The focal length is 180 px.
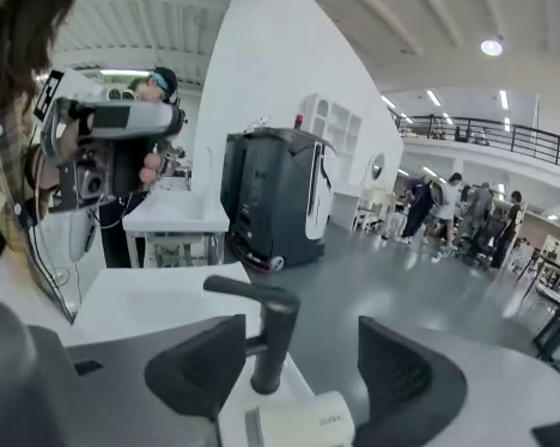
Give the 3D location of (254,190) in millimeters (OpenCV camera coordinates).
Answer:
(-199, -252, 1375)

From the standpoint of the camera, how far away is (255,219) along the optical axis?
1.393 m

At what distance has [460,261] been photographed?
2401 millimetres

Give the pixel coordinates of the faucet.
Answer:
(266, 340)

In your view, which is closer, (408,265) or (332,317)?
(332,317)

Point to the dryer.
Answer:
(302, 428)

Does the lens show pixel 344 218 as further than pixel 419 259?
Yes

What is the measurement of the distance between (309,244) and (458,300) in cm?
178.8

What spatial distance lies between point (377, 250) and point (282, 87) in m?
2.625

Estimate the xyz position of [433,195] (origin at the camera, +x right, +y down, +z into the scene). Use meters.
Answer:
(2.753, -0.539, 2.533)

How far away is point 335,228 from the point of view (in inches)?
115.35

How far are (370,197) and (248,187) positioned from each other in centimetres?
256.8

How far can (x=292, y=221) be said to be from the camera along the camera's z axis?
1.409 meters

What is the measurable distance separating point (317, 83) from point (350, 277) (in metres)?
2.764

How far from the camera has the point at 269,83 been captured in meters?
2.022

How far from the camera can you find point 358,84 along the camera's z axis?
256.7 cm

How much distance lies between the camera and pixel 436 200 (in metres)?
2.566

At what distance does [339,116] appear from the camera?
2556 mm

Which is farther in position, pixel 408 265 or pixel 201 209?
pixel 408 265
